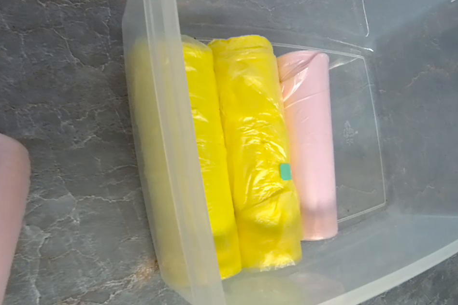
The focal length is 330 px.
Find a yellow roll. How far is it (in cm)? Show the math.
Pixel: (265, 197)
Edge pixels: (227, 157), (288, 147)
Apparent span = √((288 − 227)² + (157 − 147)²) = 62 px
Real span ≈ 4.0 cm
Distance = focal length × real span / apparent span = 330 × 4.0 / 62 = 21.3 cm
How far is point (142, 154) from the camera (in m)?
0.189
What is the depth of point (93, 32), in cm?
20.5
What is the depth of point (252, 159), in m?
0.198
